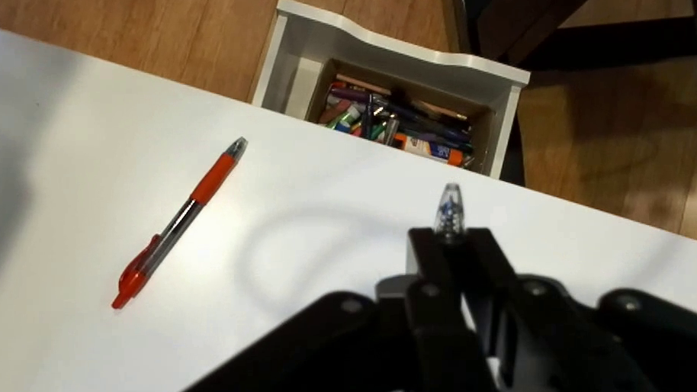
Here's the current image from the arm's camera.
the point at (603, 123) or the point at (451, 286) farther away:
The point at (603, 123)
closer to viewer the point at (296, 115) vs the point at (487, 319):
The point at (487, 319)
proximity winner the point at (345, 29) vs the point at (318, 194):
The point at (318, 194)
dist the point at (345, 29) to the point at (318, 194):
35 centimetres
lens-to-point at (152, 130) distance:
39 centimetres
